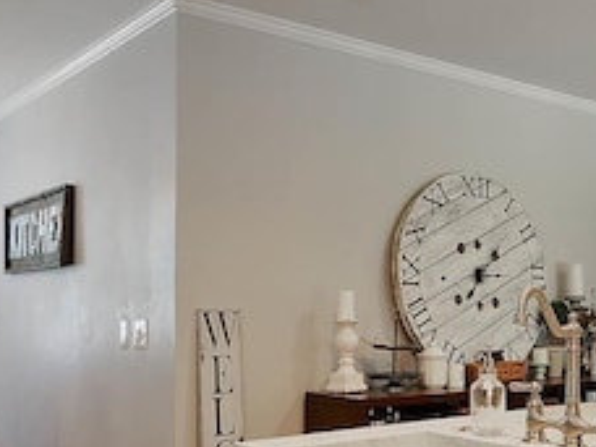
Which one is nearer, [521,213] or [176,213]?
[176,213]

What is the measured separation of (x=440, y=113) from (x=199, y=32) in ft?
4.23

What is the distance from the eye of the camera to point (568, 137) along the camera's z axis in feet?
15.2

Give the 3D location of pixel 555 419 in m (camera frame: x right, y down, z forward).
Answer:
(0.57, 0.44, 1.73)

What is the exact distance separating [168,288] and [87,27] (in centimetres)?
127

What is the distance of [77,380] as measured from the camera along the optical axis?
414 centimetres

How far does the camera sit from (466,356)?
13.1 feet

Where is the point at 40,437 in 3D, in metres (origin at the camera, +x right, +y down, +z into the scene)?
(-1.32, 1.15, 4.54)

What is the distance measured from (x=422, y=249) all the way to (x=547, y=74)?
119cm

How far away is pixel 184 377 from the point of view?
10.7 feet

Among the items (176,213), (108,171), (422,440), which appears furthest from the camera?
(108,171)

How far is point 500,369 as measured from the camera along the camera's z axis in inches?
149

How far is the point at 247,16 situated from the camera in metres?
3.51

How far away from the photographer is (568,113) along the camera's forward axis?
464cm

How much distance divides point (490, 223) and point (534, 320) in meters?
0.58

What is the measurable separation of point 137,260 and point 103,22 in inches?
40.1

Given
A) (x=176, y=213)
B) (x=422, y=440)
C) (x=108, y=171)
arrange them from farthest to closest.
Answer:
(x=108, y=171) → (x=176, y=213) → (x=422, y=440)

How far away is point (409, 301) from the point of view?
383 centimetres

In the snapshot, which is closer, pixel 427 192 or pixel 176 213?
pixel 176 213

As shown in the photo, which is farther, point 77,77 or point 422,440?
point 77,77

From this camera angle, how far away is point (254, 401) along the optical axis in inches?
135

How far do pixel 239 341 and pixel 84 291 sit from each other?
3.48ft

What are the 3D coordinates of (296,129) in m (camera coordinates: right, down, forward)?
(0.01, -0.40, 3.63)
